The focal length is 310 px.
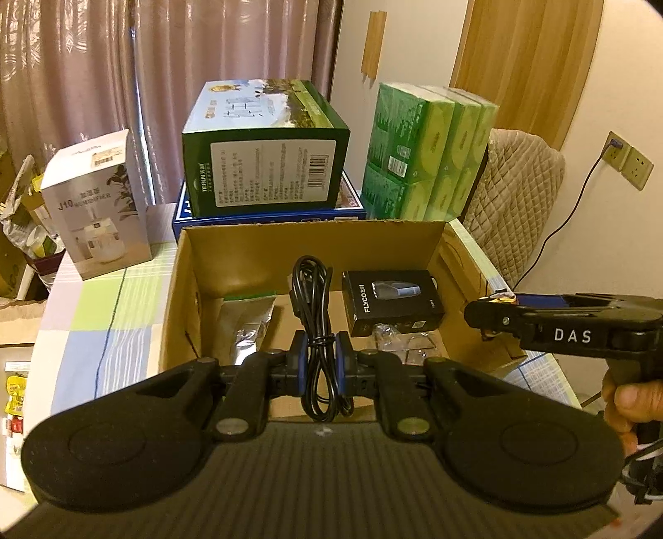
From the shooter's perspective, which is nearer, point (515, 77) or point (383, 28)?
point (515, 77)

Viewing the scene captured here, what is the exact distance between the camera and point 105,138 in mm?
350

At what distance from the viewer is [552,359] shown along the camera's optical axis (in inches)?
15.57

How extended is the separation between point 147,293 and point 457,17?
29.98 inches

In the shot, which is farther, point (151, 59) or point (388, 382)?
point (151, 59)

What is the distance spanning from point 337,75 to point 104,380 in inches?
49.79

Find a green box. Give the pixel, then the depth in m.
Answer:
[265,149], 0.346 m

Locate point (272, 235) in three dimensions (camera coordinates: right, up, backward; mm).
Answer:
(-60, 32, -351)

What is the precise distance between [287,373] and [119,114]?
144.6 centimetres

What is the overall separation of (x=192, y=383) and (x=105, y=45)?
145.0 cm

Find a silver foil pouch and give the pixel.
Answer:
(246, 321)

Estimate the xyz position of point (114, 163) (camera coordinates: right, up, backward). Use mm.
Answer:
(-268, 128, -316)

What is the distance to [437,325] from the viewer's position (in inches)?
16.12

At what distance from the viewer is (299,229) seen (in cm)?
35.2

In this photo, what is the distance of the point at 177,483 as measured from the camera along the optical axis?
0.040 metres

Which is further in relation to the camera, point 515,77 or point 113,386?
point 515,77

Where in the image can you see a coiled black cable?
(311, 327)

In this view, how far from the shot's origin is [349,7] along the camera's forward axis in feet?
2.865

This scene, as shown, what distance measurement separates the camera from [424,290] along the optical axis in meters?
0.411

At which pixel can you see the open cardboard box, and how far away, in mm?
(314, 240), 370 mm

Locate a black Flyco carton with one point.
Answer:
(392, 302)

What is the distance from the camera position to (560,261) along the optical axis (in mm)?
785
